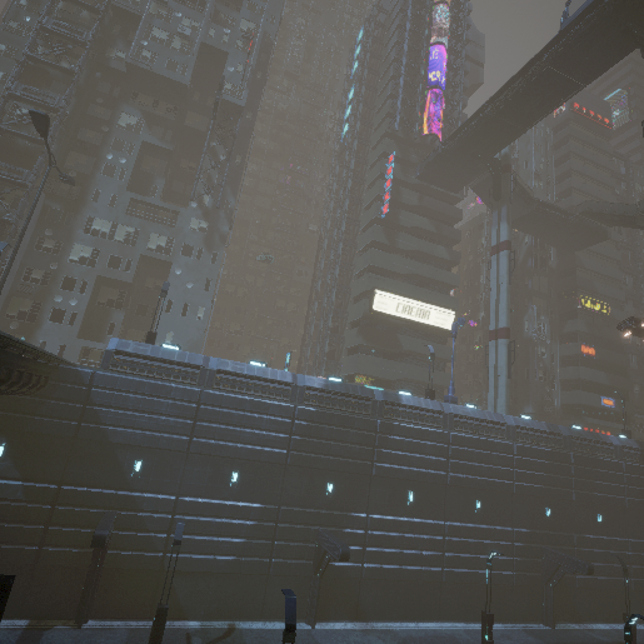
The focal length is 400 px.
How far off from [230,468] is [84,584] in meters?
8.66

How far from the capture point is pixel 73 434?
21641 mm

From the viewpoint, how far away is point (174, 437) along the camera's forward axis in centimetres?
2335

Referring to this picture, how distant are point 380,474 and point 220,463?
10644 mm

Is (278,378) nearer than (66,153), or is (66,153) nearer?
(278,378)

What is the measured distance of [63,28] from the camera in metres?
38.6

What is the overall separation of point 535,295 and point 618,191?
30518 millimetres

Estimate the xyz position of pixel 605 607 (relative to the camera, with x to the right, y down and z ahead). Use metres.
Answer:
(21.83, 21.83, 32.29)

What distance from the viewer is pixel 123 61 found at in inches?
1549

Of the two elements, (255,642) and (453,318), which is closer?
(255,642)

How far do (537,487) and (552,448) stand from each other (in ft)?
12.3

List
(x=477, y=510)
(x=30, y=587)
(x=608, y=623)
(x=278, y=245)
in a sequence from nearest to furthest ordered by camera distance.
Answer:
(x=30, y=587), (x=477, y=510), (x=608, y=623), (x=278, y=245)

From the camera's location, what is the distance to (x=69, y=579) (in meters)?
20.7

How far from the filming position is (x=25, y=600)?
19.9m

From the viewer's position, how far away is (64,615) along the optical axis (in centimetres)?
2038

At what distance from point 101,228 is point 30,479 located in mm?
24363

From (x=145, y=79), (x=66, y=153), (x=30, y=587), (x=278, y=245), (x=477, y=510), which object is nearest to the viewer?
(x=30, y=587)

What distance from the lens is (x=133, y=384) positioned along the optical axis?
2305 cm

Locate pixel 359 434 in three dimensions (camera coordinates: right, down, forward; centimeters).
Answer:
(251, 751, 2744)

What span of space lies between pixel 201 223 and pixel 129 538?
29.1 metres

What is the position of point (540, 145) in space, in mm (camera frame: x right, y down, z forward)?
(31914, -25871, 57633)

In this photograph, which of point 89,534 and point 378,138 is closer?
point 89,534

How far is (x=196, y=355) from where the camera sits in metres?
25.5
